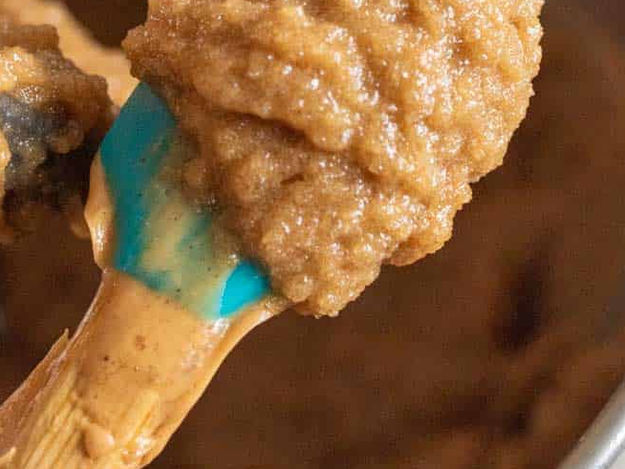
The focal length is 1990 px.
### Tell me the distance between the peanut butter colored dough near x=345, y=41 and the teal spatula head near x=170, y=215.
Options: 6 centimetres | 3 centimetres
3 centimetres

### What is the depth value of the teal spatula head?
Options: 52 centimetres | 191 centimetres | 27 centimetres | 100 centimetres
27 centimetres

